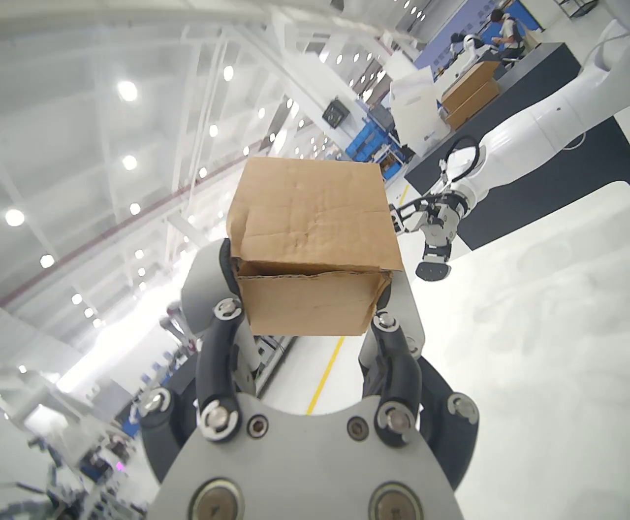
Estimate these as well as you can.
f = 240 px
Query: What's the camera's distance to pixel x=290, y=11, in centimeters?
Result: Depth: 583.5 cm.
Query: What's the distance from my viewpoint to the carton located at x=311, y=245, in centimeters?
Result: Its depth is about 10.2 cm.
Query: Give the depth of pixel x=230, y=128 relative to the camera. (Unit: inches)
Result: Maybe 304.7 in.
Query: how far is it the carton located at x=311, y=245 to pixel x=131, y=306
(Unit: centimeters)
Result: Estimated: 965.0 cm.
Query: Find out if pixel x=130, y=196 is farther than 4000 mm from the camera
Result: Yep
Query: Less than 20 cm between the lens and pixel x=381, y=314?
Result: Yep
